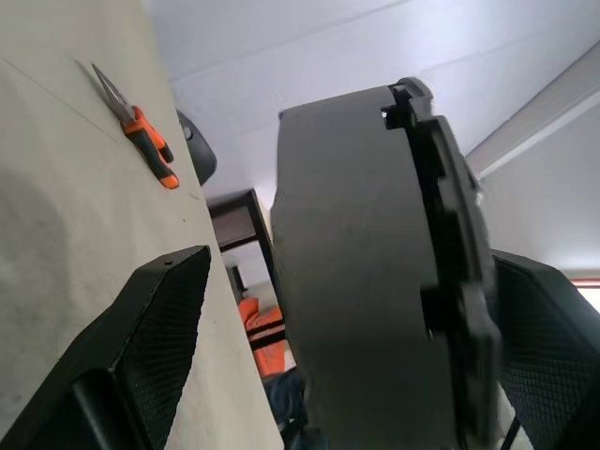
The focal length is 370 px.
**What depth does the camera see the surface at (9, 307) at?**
It's about 14.3 centimeters away.

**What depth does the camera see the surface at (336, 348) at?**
It's about 7.3 centimeters away.

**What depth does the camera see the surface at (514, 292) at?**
It's about 7.3 centimeters away.

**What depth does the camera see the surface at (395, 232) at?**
It's about 7.5 centimeters away.

